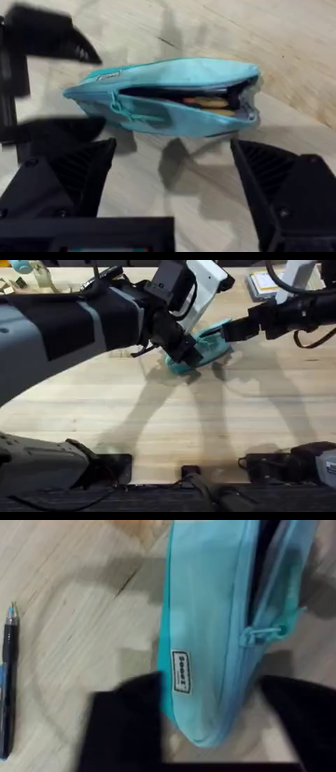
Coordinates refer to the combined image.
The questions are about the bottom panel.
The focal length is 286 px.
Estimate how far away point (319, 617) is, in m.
0.25
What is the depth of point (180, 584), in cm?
19.8
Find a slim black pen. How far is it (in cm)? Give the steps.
Position in the image: (6, 688)
Edges: (2, 759), (12, 603)
Size in the image = sqrt((12 - 2)^2 + (759 - 603)^2) = 156 px
Real size ≈ 14.7 cm
Distance = focal length * real size / size in the image = 286 * 14.7 / 156 = 26.9 cm
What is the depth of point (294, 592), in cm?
17.6
